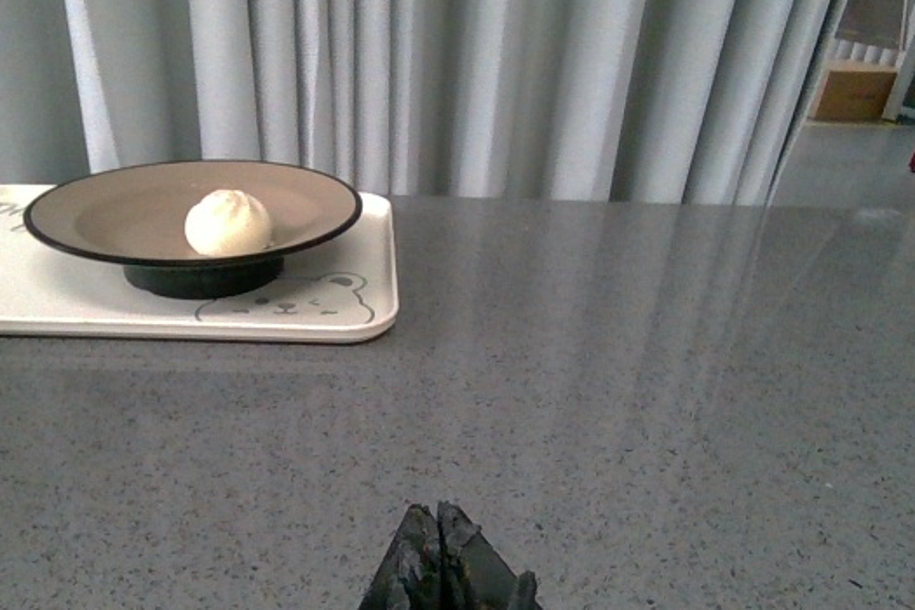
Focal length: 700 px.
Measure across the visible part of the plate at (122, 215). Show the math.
Physical span ≈ 20.0 cm
Edge pixels: (28, 229), (345, 229)
Apparent span = 345 − 28 = 317 px
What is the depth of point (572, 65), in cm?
64.9
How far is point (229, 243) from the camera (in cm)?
44.8
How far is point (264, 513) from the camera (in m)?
0.29
